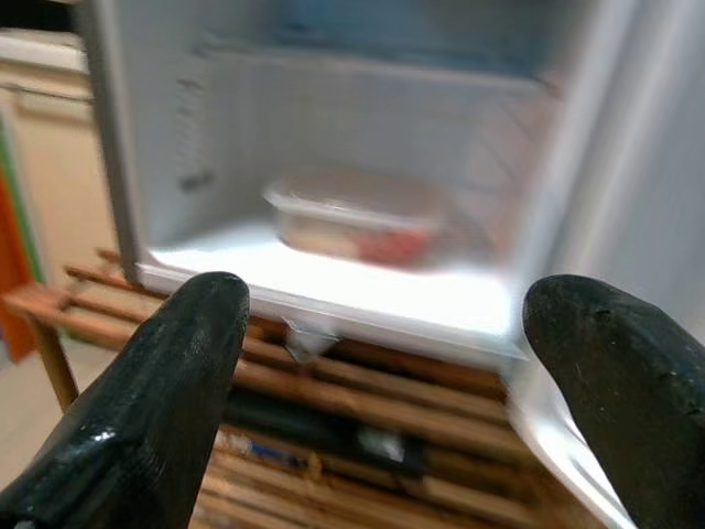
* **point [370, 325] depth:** 15 inches.
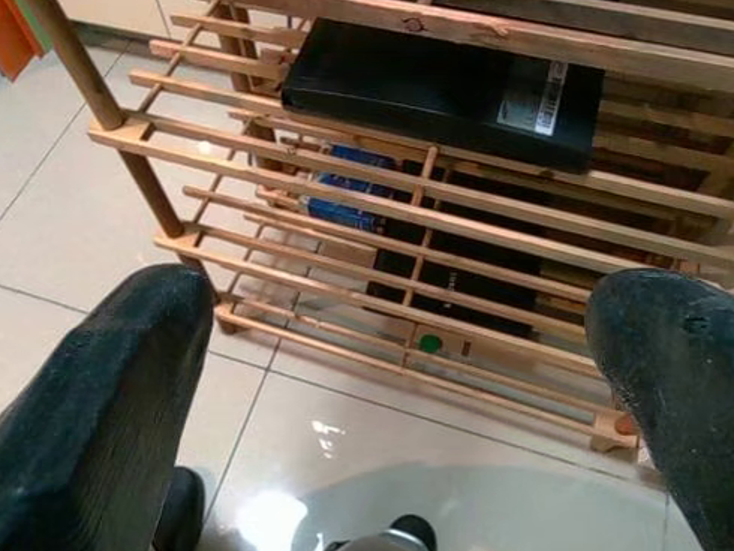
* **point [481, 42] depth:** 12 inches.
